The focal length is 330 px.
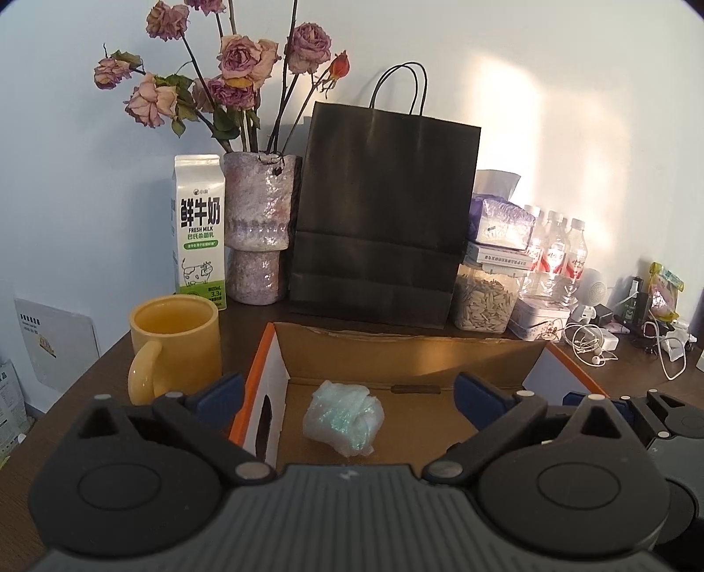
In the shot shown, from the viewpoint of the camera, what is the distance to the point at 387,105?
499 mm

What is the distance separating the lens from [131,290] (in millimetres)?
625

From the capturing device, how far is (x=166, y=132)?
1.670 ft

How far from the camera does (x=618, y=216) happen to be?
0.558 metres

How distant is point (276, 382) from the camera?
288 mm

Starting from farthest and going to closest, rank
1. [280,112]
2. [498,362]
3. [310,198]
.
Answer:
[310,198], [280,112], [498,362]

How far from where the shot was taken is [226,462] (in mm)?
60

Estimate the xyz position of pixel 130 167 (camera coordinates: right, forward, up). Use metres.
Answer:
(-0.453, 0.530, 0.262)

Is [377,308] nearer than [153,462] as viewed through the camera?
No

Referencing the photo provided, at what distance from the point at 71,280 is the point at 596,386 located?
104.0 cm

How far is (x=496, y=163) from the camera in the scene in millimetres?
530

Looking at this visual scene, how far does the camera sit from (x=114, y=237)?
58.1 centimetres

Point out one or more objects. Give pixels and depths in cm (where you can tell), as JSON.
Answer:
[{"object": "milk carton", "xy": [199, 229], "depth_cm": 41.6}, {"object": "black paper bag", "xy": [383, 211], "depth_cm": 46.7}, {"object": "open cardboard box", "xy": [409, 352], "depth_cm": 34.0}, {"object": "yellow mug", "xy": [176, 343], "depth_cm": 25.9}, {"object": "knotted clear plastic bag", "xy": [343, 418]}]

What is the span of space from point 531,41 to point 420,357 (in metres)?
0.647

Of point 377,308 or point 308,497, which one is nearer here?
point 308,497

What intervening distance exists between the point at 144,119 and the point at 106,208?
382mm

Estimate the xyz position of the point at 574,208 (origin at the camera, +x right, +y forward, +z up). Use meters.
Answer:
(0.471, 0.556, 0.180)

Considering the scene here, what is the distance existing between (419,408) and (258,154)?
0.387m
